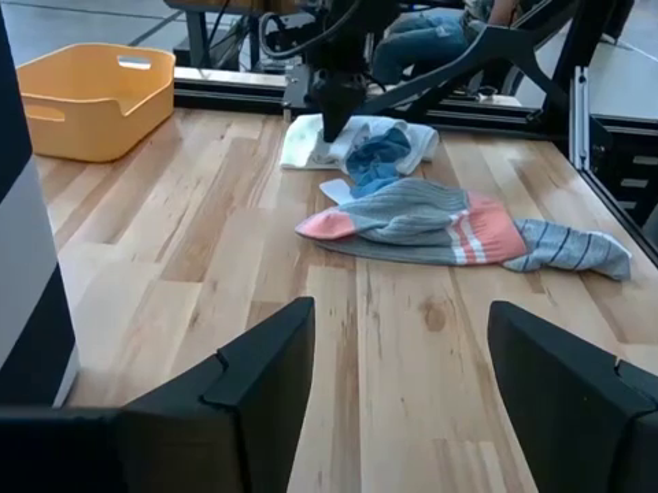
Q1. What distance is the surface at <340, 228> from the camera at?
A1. I'd say 17.6 inches.

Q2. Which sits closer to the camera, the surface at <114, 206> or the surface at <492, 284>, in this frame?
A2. Should be the surface at <492, 284>.

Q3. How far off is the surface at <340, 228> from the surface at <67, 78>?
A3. That's roughly 19.8 inches.

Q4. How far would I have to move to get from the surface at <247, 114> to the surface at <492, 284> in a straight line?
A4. Estimated: 19.9 inches.

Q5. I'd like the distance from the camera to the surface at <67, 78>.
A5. Roughly 26.5 inches from the viewpoint.

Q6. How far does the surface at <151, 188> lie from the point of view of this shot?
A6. Looks like 21.0 inches.

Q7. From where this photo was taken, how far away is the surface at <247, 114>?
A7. The depth is 29.4 inches.

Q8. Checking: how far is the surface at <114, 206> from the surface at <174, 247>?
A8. Somewhere around 4.2 inches.

